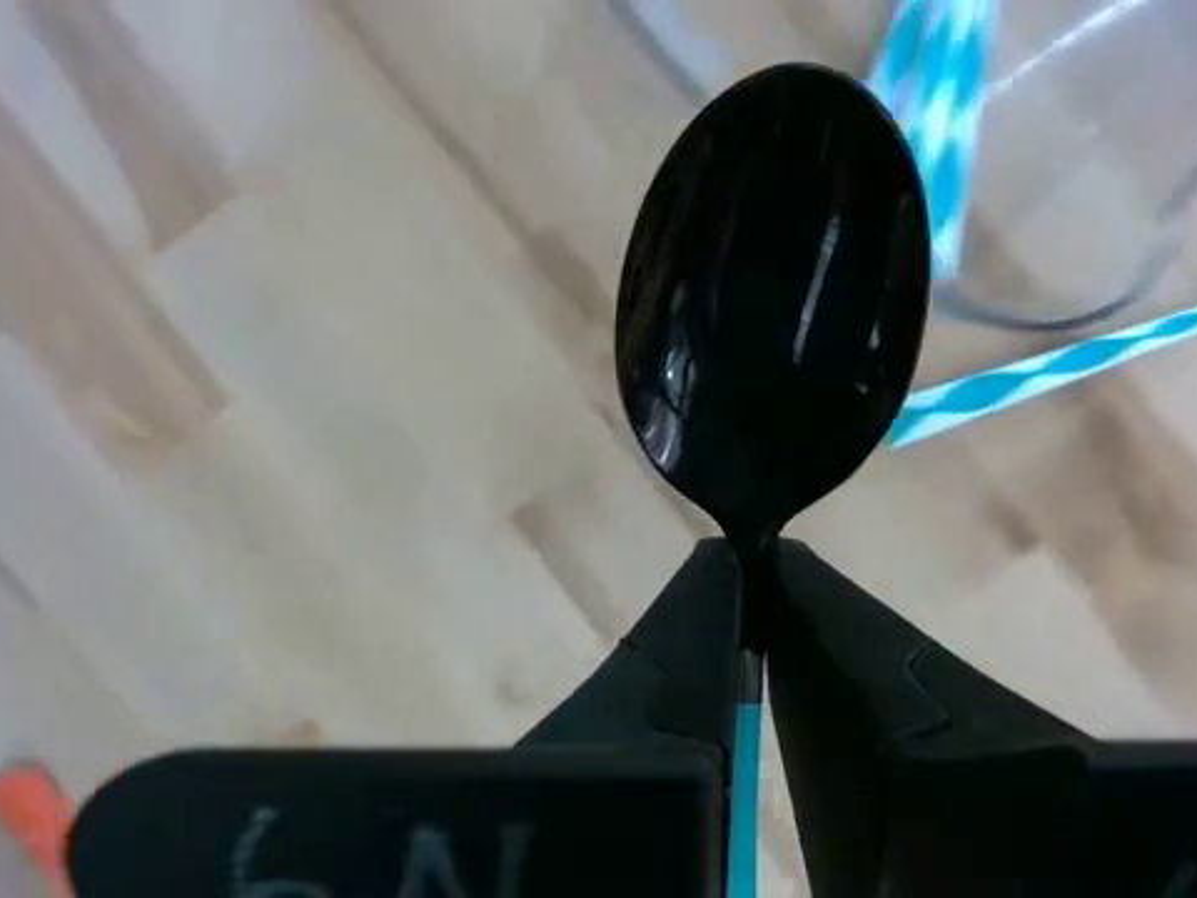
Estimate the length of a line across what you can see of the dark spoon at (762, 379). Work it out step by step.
Physical size ≈ 3.3 cm
Edges: (617, 313), (882, 434)
Size in pixels = √((882 - 617)² + (434 - 313)²) = 291 px
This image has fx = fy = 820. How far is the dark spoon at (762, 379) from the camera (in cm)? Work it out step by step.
Distance = focal length × physical size / size in pixels = 820 × 3.3 / 291 = 9.3 cm
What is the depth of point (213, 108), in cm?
24.6
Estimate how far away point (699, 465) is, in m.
0.095
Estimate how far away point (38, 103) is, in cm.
24.4
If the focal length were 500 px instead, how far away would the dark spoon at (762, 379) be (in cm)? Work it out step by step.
Distance = focal length × physical size / size in pixels = 500 × 3.3 / 291 = 5.7 cm
